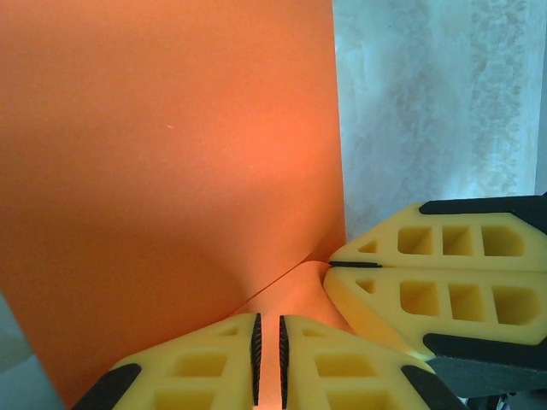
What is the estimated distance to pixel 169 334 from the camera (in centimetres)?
7.9

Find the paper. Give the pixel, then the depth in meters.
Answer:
(170, 155), 0.075 meters

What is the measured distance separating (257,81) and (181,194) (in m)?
0.04

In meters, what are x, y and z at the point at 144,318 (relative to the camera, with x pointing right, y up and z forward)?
(-0.027, -0.024, 0.074)

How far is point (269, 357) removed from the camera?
0.344ft

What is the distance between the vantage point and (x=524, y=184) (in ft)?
1.36

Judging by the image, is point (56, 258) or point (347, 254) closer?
point (56, 258)

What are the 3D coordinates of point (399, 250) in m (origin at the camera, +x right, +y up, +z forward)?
(0.046, -0.015, 0.118)

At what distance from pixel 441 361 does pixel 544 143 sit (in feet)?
1.97

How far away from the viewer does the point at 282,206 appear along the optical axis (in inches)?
4.04

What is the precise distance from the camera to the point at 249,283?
0.10 meters

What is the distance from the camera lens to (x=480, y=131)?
0.834 feet

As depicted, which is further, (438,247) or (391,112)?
(391,112)

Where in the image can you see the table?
[427,103]

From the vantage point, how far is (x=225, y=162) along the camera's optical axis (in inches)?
3.36

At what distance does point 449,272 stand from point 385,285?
1.9 centimetres

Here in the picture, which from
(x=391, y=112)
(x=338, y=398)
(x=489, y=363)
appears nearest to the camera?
(x=338, y=398)

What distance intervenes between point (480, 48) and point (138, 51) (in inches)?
10.04

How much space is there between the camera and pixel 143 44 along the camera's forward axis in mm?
68
